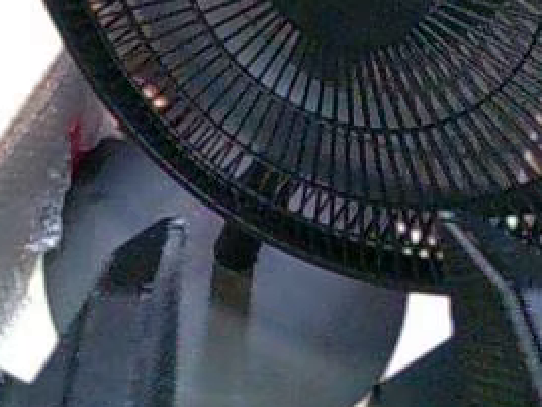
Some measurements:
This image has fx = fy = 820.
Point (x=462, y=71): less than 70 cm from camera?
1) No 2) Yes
2)
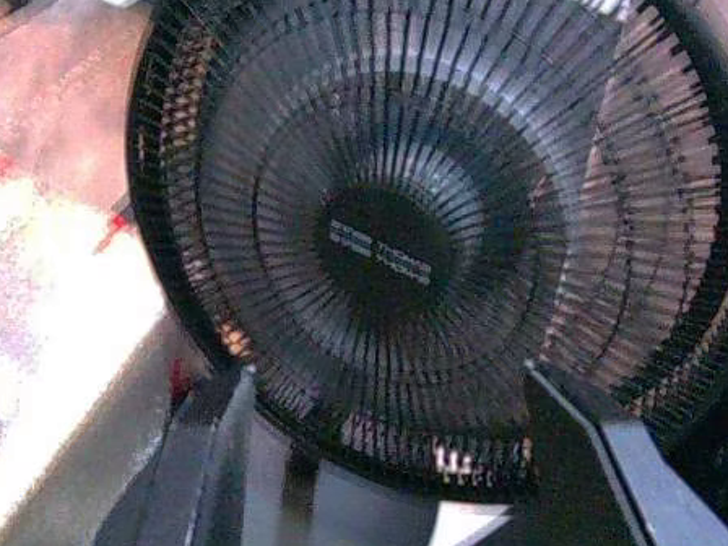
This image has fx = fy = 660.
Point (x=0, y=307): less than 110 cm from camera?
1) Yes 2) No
1)
